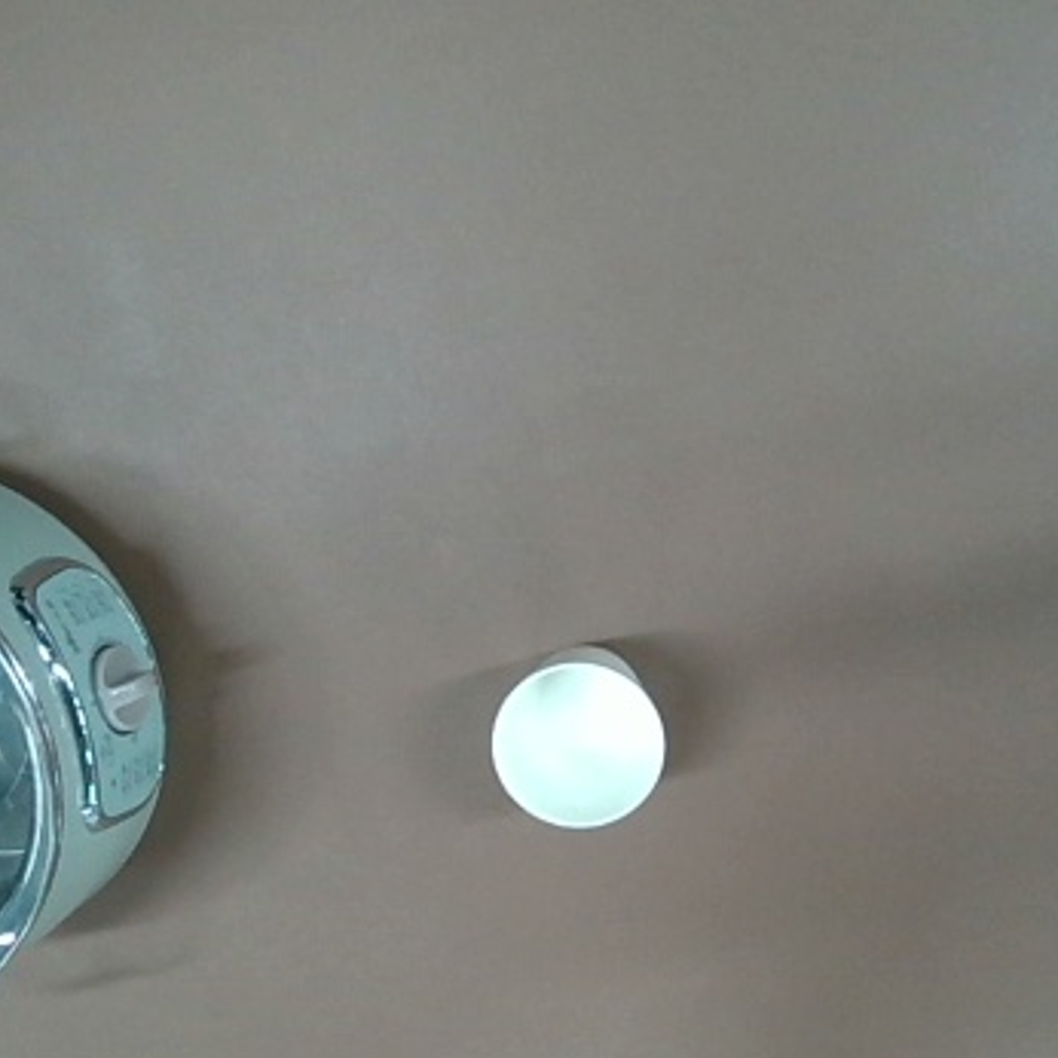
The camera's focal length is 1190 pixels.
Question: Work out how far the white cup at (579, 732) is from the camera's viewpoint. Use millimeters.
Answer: 533

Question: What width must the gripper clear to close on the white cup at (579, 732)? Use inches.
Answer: 3.0

